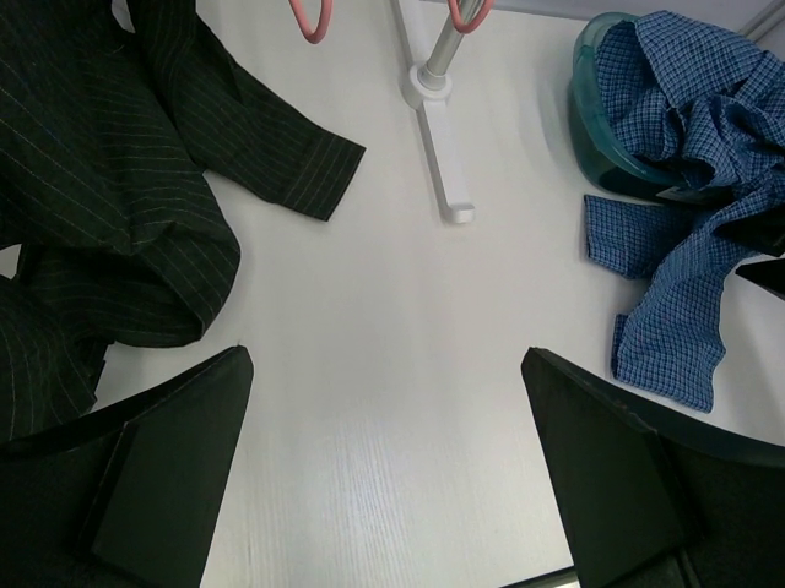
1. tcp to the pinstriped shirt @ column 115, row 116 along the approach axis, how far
10.3in ahead.
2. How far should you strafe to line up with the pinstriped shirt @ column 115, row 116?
That's 8.5in to the left.
